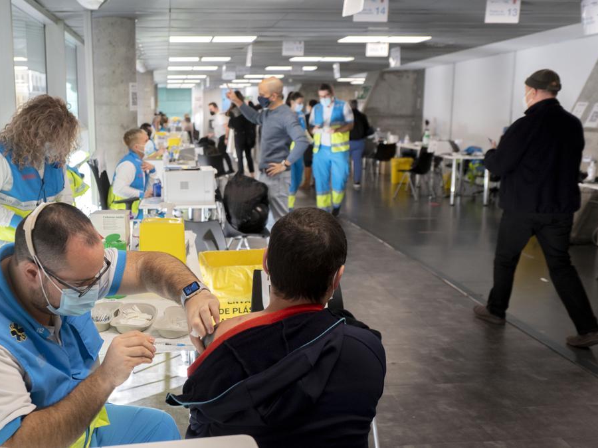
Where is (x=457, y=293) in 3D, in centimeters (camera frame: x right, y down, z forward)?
(134, 59, 540)

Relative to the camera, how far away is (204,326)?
166cm

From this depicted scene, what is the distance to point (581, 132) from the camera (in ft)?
13.4

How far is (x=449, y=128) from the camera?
17200 millimetres

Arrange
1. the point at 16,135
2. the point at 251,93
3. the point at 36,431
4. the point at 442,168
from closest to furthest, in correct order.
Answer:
the point at 36,431
the point at 16,135
the point at 442,168
the point at 251,93

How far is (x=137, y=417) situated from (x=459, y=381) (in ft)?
7.44

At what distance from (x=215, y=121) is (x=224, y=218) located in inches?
504

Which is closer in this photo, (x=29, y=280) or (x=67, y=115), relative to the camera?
(x=29, y=280)

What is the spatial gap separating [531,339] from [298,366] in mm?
3470

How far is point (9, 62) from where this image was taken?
526cm

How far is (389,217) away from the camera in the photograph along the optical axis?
9.14 m

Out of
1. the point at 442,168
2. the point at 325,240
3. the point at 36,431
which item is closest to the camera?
the point at 36,431

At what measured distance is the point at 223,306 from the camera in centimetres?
247

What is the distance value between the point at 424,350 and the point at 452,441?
44.7 inches

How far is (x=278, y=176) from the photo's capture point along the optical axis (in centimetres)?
647

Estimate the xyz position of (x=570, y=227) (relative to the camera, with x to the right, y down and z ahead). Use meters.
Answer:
(1.75, 0.03, 4.14)

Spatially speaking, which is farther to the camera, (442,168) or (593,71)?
(442,168)

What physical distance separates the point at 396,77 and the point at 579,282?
16.2m

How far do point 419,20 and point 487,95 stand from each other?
6.61 meters

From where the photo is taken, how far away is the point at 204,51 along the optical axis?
13.6 m

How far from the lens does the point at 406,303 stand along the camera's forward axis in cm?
511

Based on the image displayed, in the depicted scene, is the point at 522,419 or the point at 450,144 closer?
the point at 522,419

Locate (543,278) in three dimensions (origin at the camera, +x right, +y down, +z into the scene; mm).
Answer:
(2253, 504, 5908)
